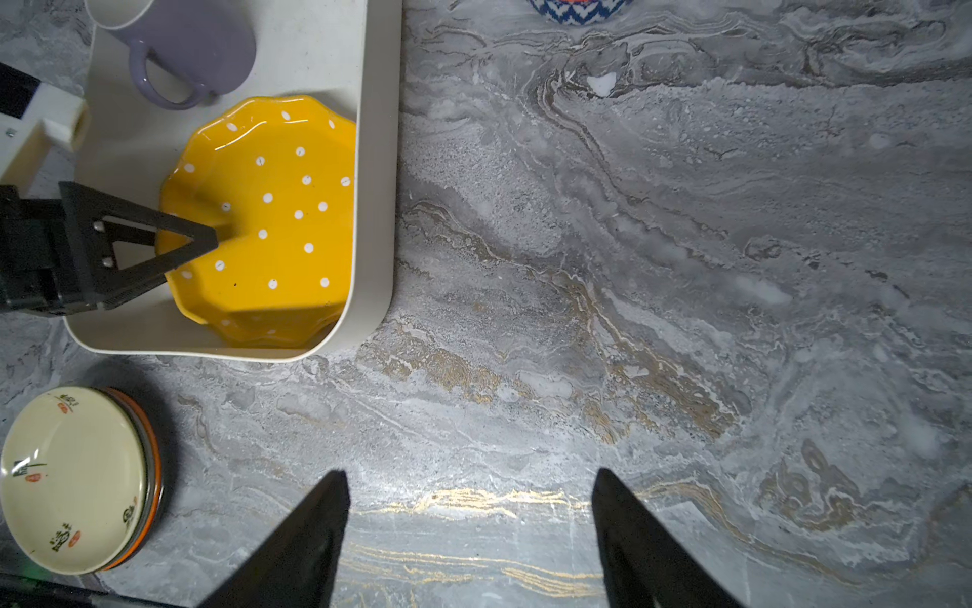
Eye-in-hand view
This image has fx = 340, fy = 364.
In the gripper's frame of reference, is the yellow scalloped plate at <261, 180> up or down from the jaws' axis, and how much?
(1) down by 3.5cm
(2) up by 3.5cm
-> (2)
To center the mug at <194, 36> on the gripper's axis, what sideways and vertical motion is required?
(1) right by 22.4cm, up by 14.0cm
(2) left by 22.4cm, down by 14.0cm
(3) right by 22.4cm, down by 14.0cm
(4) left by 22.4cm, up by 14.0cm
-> (4)
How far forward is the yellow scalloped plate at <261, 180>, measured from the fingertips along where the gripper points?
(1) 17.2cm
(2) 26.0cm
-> (2)
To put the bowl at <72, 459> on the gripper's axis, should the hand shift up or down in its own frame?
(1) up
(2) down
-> (2)
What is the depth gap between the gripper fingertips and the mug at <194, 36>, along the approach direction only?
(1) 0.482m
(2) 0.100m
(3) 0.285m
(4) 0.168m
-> (3)
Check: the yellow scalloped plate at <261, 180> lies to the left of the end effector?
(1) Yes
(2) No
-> (1)
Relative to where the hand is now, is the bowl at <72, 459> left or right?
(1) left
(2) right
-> (1)
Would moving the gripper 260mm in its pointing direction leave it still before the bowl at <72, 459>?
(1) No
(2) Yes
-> (1)
